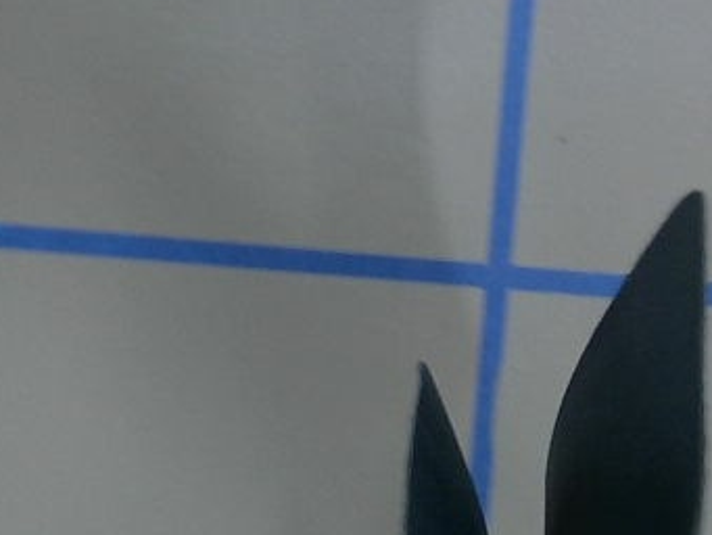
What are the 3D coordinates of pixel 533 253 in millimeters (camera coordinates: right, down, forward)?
(72, -6, 389)

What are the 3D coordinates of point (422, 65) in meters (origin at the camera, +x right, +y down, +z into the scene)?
(0.027, -0.079, 0.385)

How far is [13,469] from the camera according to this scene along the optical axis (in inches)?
16.13

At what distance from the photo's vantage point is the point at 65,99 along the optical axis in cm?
39.4

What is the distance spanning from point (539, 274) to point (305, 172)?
0.103 metres

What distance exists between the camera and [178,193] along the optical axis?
39.5cm

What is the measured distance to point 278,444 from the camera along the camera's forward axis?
0.402 metres

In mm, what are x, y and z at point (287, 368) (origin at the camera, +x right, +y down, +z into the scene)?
(-28, 42, 398)

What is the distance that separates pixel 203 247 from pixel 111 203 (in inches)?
1.55

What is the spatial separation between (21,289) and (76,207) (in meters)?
0.040

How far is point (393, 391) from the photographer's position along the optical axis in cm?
39.7

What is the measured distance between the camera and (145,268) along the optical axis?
0.398m

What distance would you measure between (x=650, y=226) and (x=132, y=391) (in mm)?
222

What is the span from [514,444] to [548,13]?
0.174 metres

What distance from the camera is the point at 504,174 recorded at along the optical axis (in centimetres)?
38.7

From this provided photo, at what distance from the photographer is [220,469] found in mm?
404

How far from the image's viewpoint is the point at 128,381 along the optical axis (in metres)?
0.403

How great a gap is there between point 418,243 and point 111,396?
0.461 ft
